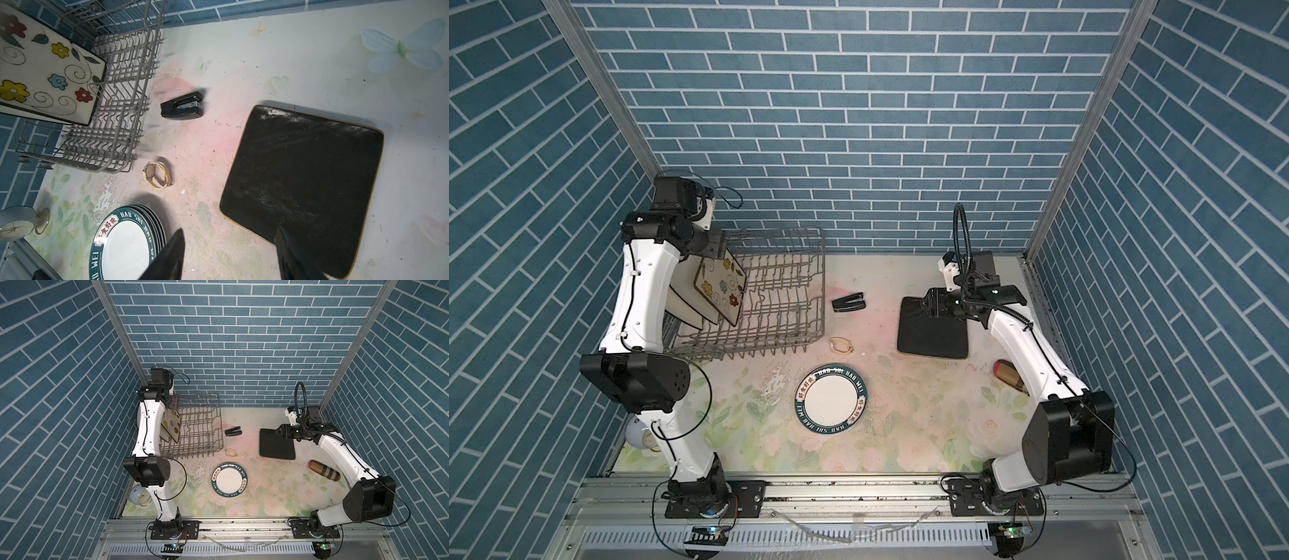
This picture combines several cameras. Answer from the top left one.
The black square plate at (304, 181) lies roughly 0.197 m from the fingertips.
